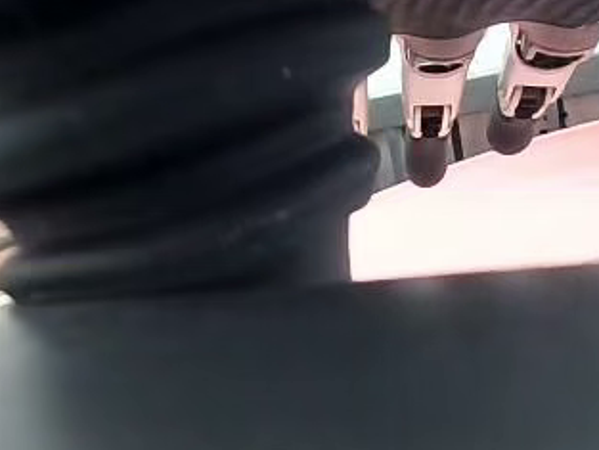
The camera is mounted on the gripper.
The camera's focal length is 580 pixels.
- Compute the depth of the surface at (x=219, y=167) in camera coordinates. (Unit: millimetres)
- roughly 69 millimetres
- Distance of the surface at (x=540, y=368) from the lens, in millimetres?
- roughly 39 millimetres
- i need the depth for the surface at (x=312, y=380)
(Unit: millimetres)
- roughly 48 millimetres
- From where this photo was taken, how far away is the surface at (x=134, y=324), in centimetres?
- roughly 6.5 centimetres
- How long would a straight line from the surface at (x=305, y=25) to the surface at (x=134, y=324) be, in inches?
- roughly 1.5 inches
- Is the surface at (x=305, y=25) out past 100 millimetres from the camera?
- no
